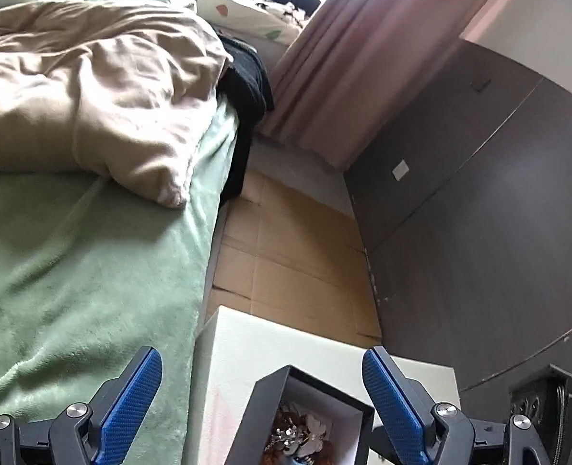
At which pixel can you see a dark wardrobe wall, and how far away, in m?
[498, 200], 0.821 m

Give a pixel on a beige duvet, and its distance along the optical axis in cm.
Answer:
(42, 89), 23.5 cm

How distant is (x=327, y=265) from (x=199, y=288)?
0.92 metres

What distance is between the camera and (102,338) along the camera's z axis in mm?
196

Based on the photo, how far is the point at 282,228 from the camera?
118.5cm

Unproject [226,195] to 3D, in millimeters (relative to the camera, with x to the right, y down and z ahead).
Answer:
(-212, -135, 1036)

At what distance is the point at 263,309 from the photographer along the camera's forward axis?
876 mm

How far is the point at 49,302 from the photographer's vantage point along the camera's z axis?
7.44 inches

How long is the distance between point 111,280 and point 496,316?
931 mm

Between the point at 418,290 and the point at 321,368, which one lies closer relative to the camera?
the point at 321,368

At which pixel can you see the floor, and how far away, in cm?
[292,248], 113.4 cm

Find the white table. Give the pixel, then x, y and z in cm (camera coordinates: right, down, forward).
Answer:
(239, 348), at (-4.4, 11.3, 26.9)

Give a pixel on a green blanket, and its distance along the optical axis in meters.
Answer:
(18, 272), 0.179 meters

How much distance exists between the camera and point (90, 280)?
0.23 metres

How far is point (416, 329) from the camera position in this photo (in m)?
0.94

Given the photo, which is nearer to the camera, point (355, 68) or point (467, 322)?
point (467, 322)

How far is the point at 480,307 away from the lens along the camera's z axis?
2.471 ft

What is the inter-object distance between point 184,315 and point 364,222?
1.33 m

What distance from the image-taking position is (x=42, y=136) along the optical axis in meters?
0.22

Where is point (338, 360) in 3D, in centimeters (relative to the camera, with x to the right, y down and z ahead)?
(6.6, 15.1, 32.6)

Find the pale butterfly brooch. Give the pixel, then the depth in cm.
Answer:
[316,430], 22.3 cm

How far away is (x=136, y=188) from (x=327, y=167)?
1.60 m

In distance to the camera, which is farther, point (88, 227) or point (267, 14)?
point (267, 14)
